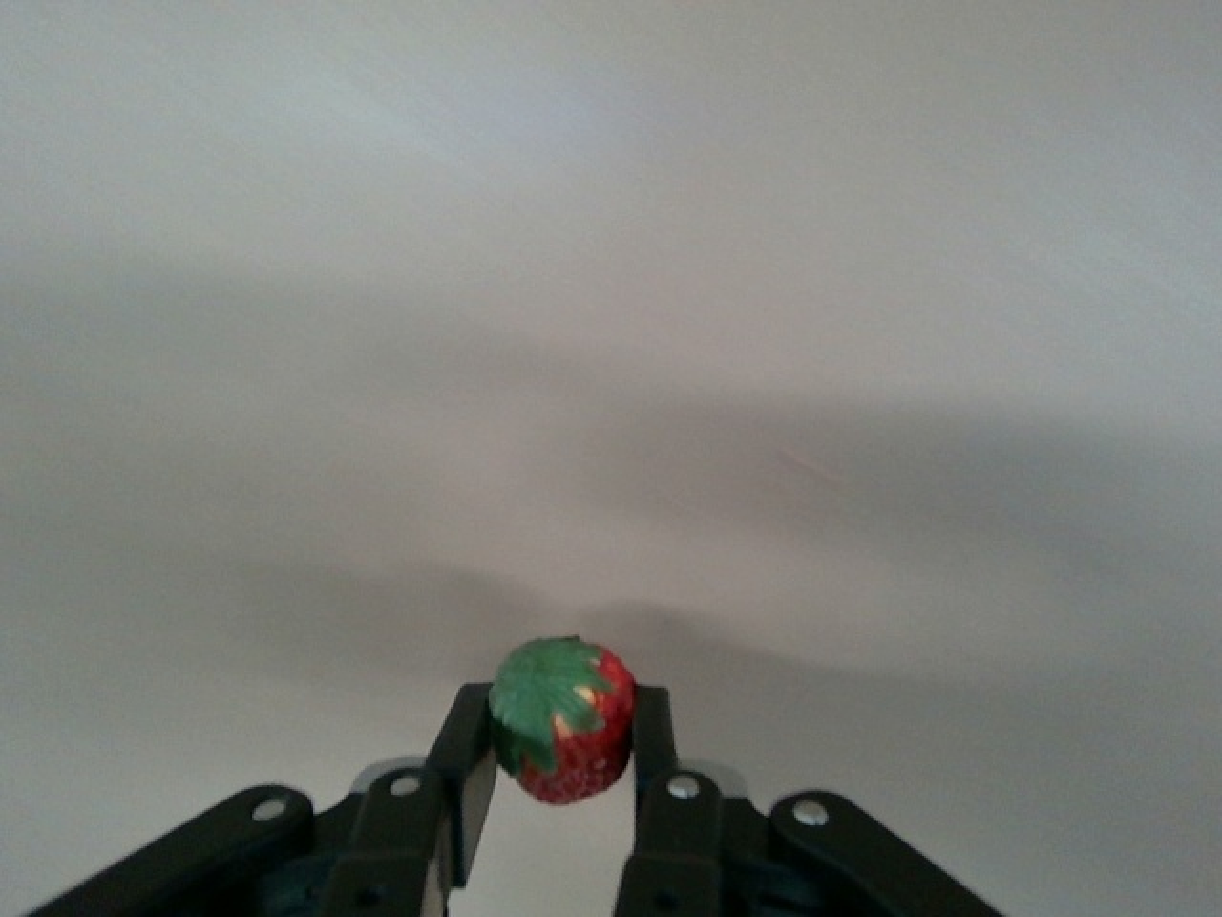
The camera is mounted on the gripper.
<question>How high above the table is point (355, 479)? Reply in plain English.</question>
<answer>It's 0.0 cm up.</answer>
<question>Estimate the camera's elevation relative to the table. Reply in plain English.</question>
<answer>The camera is at 18.6 cm.</answer>
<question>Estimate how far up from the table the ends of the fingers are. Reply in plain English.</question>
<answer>I'd estimate 4.4 cm.</answer>
